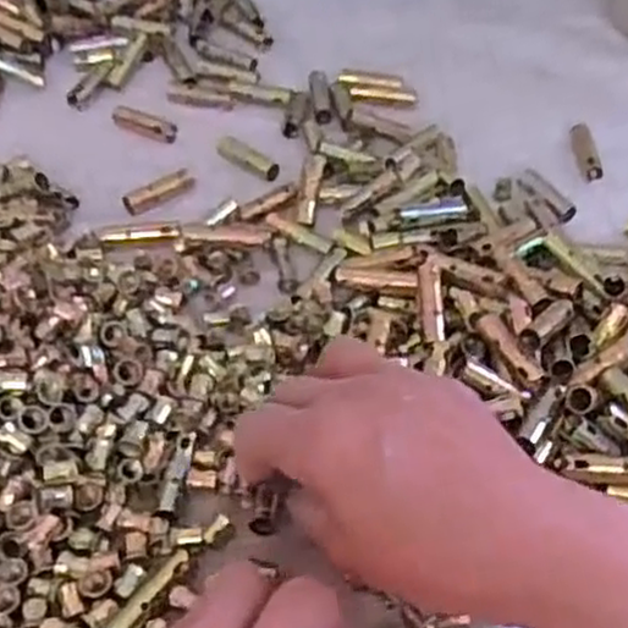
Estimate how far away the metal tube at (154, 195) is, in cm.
48.8
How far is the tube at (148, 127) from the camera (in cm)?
52.7
